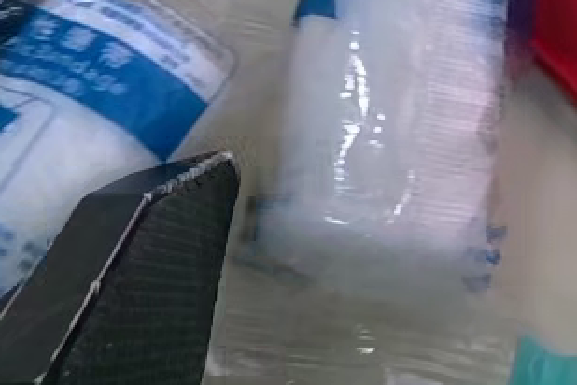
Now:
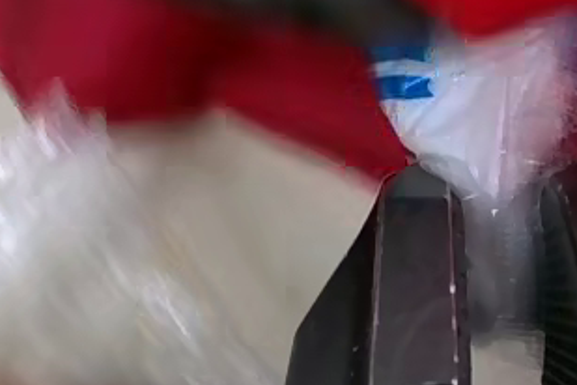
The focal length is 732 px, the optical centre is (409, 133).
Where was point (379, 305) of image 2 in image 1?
on the gripper
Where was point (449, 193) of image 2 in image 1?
moved
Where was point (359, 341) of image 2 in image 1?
on the gripper
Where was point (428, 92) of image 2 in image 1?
out of view
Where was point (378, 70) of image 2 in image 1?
moved
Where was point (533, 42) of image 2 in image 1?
out of view
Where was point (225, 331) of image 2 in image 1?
out of view
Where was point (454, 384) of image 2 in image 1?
on the gripper
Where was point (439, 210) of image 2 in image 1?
on the gripper
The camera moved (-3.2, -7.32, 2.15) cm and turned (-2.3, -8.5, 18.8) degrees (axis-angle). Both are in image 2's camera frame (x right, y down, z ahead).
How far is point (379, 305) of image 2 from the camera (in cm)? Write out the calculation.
In image 1: it moves with the camera, so can't triangulate
Depth ≈ 6.5 cm
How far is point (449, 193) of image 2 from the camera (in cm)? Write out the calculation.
In image 1: it moved, so can't triangulate
Depth ≈ 7.6 cm
